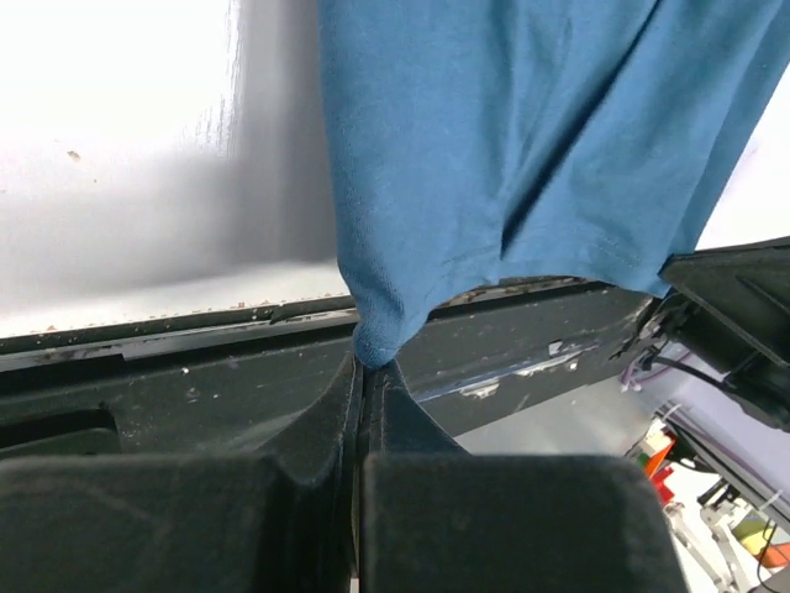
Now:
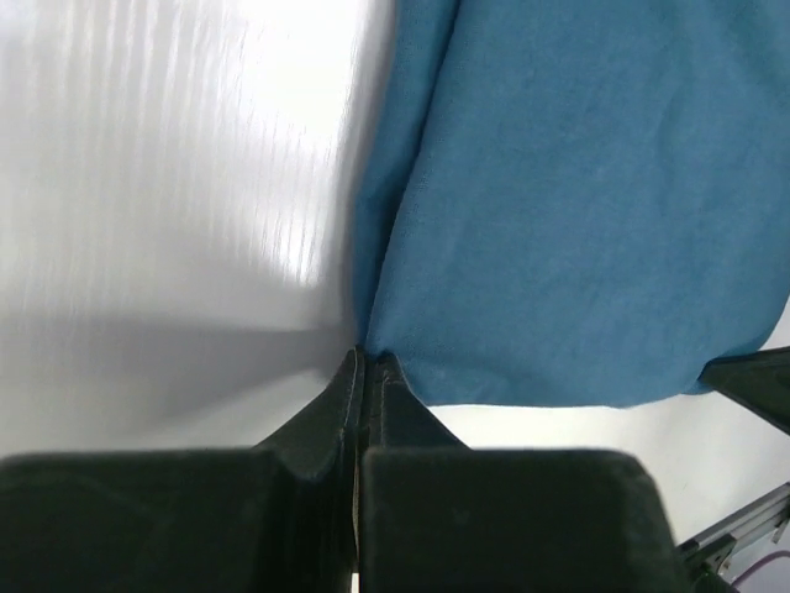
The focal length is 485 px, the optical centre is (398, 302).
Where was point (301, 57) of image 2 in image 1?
out of view
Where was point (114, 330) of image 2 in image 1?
out of view
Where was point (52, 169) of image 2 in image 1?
out of view
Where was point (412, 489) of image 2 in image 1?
on the gripper
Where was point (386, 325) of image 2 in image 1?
moved
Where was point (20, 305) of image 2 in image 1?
out of view
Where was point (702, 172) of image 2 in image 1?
out of view
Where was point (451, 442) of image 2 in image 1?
on the gripper
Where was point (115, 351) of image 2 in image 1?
out of view
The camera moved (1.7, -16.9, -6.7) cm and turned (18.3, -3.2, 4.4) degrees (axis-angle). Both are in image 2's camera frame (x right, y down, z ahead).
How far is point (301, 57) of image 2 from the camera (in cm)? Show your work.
Same point in image 1: out of view, so can't triangulate
Estimated depth ≈ 11.5 cm
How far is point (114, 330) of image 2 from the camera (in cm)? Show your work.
Same point in image 1: out of view, so can't triangulate
Estimated depth ≈ 11.5 cm
